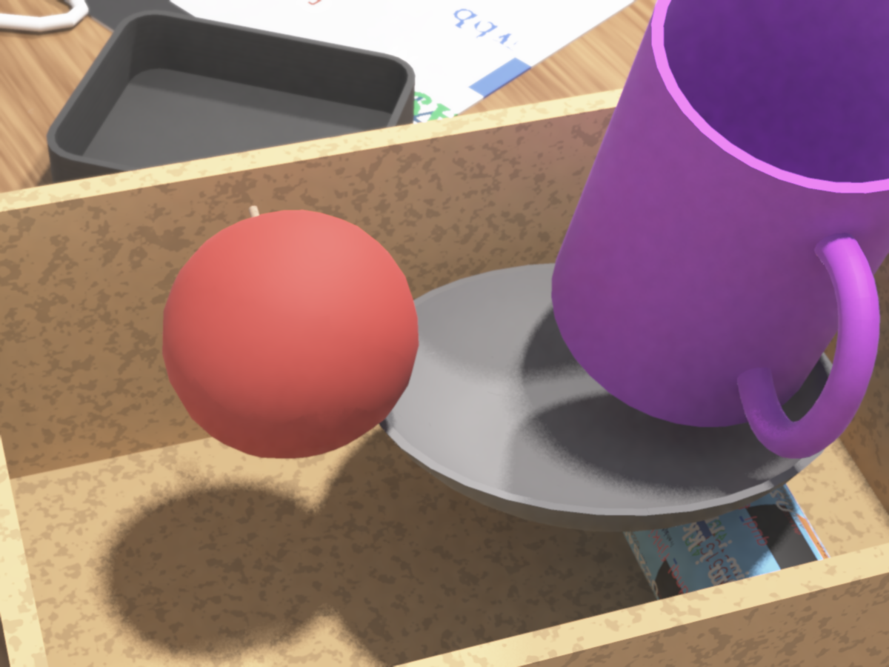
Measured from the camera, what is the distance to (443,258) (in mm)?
589

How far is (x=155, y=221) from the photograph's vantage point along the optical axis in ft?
1.76

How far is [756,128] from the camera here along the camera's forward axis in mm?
527

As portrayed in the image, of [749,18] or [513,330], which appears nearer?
[749,18]

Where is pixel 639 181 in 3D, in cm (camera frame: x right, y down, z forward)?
(5.1, -3.9, 45.9)

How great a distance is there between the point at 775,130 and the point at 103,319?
0.710 feet

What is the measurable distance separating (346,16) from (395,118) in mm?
118

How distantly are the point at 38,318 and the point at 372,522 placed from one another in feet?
0.42

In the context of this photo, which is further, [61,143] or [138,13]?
[138,13]

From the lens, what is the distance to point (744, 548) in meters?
0.52

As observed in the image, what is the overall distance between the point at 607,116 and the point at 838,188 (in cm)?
15.3

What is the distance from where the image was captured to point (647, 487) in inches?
20.41

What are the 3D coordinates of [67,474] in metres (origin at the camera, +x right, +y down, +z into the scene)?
(-0.128, 0.048, 0.599)

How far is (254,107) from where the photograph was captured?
0.74 metres

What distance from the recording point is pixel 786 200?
0.43 metres

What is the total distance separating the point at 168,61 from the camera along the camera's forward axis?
755mm

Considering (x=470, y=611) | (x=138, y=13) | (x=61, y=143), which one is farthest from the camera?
(x=138, y=13)
